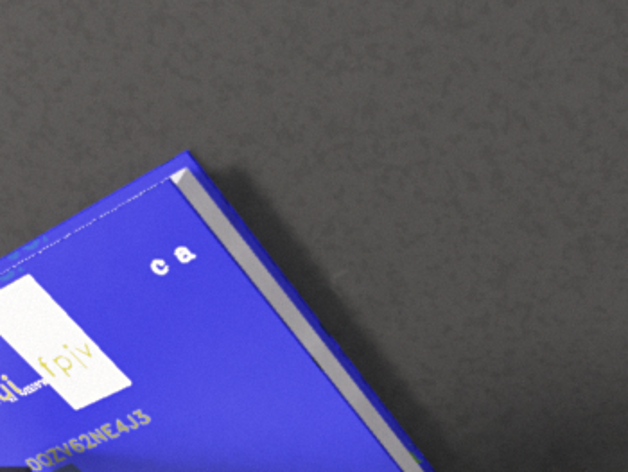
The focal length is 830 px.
Input: Which sits in front relative to the camera, the spot at 171,194 or the book at 160,469?
Output: The spot at 171,194
Input: quick check: the spot at 354,20 or the spot at 449,401 closer to cam?
Output: The spot at 354,20
Input: Give an estimate of the distance between the book at 160,469 and the spot at 539,316. In inches, please.
Output: 2.9 inches
